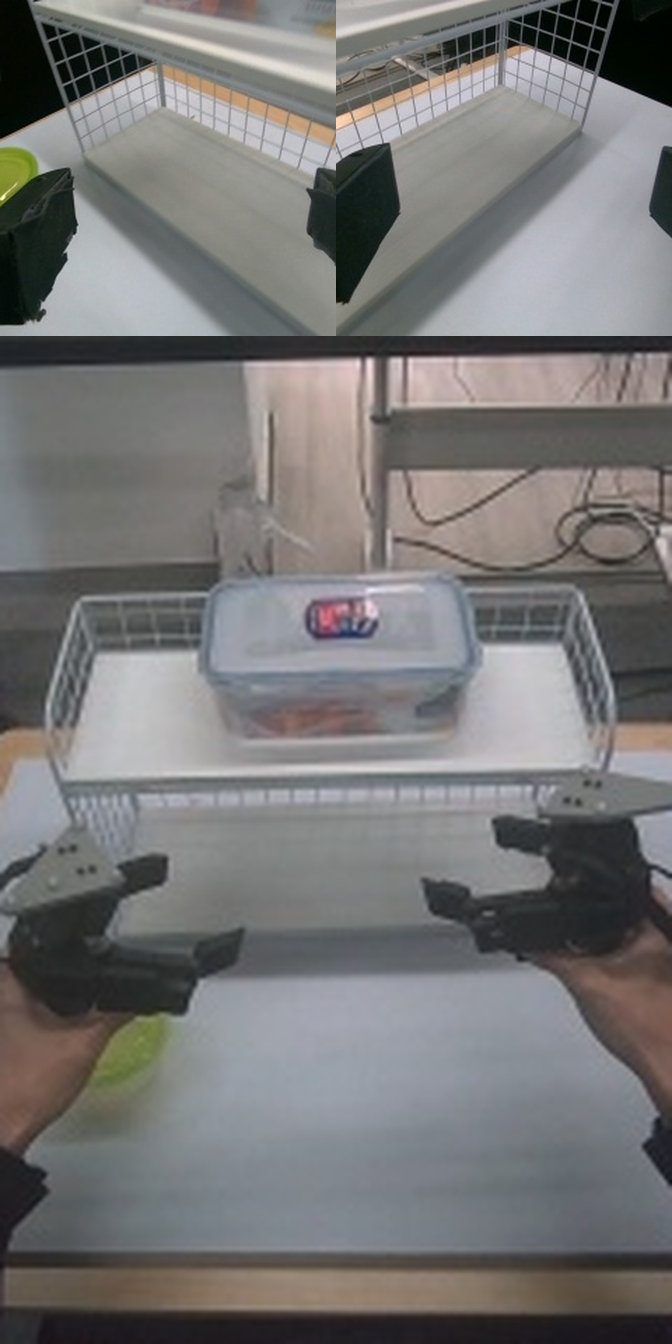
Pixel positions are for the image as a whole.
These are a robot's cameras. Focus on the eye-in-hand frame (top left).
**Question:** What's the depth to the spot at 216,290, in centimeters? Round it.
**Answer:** 27 centimeters.

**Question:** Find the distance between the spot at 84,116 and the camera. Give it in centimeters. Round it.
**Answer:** 40 centimeters.

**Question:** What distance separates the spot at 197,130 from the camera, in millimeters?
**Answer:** 424 millimeters.

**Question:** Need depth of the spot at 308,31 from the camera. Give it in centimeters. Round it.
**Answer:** 15 centimeters.

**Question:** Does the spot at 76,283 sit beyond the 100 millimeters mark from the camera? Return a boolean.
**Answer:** True

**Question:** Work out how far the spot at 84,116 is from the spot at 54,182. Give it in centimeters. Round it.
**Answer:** 33 centimeters.

